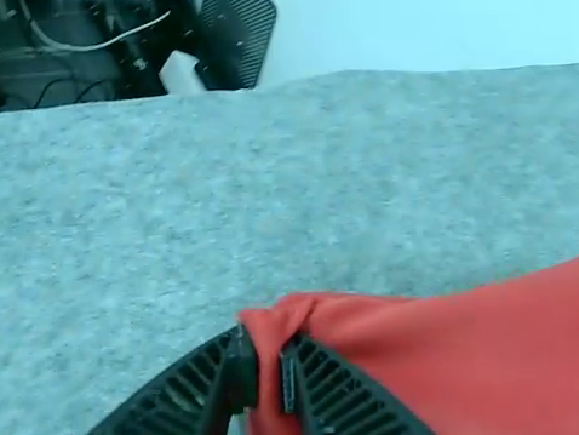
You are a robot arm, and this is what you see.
nearer the camera? the spot at (543,76) or the spot at (30,57)
the spot at (543,76)

At what distance from the camera does the spot at (246,297) appear? Report lengths in mm.
roughly 261mm

distance from camera to the spot at (129,160)? Report lengths in mm.
roughly 292mm

what is distance of the spot at (365,268) to the camera
Report lengths in mm.
roughly 289mm

delta depth the spot at (80,61) vs the spot at (58,376)? Report lengths in mm.
roughly 1095mm

Straight-line distance, the spot at (129,160) to the spot at (80,61)? Report lengths in mm.
roughly 1149mm

